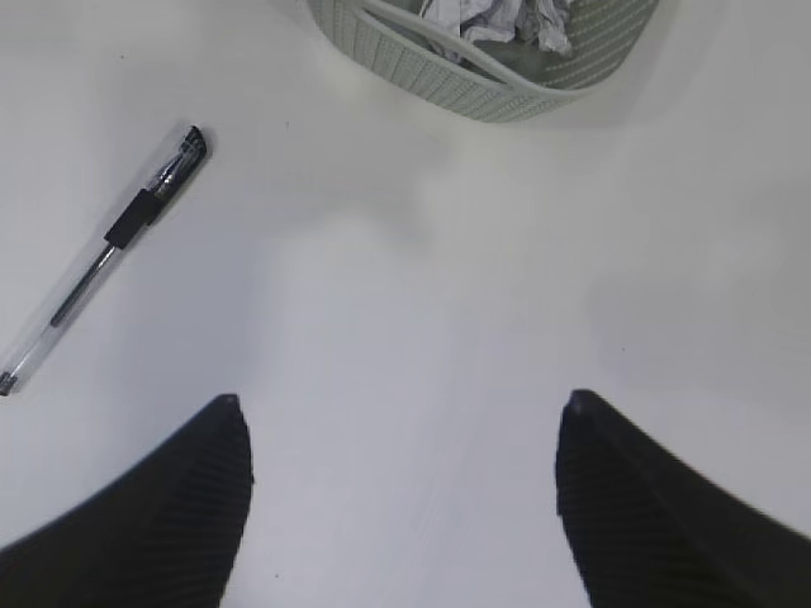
1. Is the pen within a radius of 4 inches around the gripper fingertips? Yes or no?
No.
